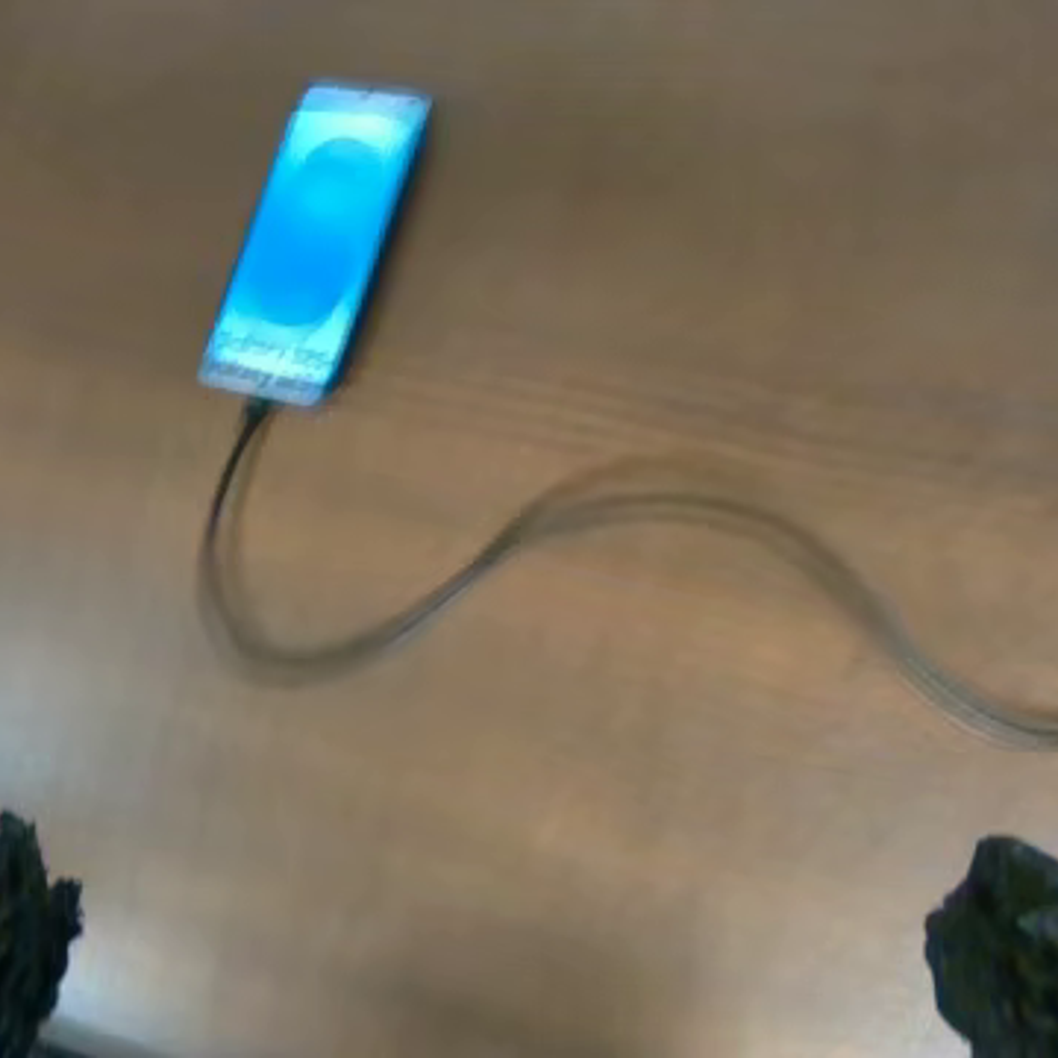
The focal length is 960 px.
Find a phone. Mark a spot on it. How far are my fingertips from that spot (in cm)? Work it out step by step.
Where the fingertips would meet: pixel (509, 875), depth ~ 9.5 cm
Phone: pixel (280, 336), depth ~ 48.2 cm
Forward = object depth - fingertip depth = 48.2 - 9.5 = 38.7 cm
Right of the fingertips ~ -11.7 cm
Down from the fingertips ~ -13.0 cm
Straight-line distance = sqrt(forward**2 + right**2 + down**2) = sqrt(38.7**2 + (-11.7)**2 + (-13.0)**2) = 42.5 cm
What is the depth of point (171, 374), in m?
0.503
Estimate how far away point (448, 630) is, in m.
0.435
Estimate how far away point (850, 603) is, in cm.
39.6
